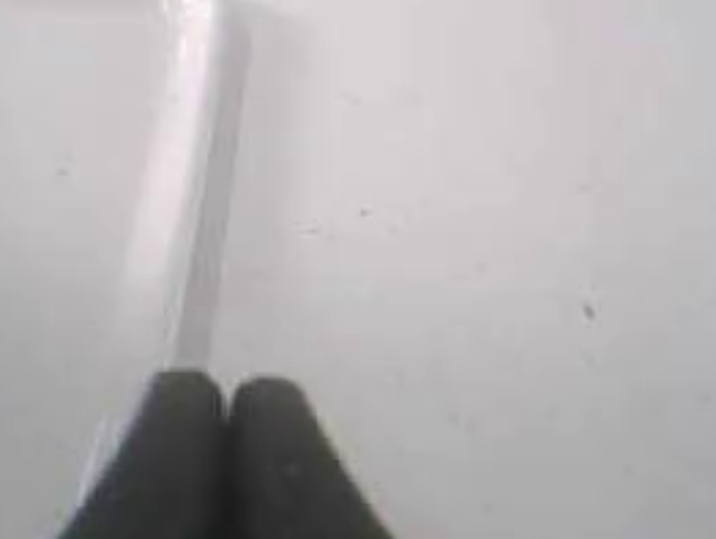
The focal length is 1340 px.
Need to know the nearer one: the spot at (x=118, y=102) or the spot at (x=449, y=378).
spot at (x=449, y=378)
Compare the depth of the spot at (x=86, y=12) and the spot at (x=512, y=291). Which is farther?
spot at (x=86, y=12)
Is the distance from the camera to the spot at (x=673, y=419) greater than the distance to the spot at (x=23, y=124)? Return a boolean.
false
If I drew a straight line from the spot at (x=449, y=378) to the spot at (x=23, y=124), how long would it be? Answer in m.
0.170
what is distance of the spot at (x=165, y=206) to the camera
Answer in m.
0.408
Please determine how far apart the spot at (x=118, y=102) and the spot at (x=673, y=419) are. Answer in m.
0.205
